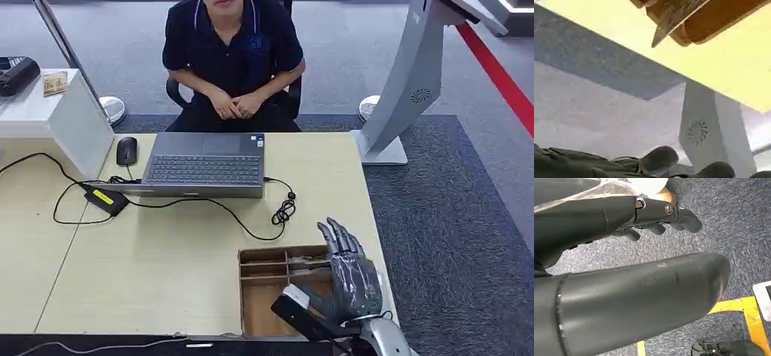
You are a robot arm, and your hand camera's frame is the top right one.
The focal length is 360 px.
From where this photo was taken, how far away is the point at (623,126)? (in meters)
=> 2.492 meters
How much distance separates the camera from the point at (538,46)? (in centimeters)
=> 164.0 centimeters
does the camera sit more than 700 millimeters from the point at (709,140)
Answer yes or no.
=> Yes
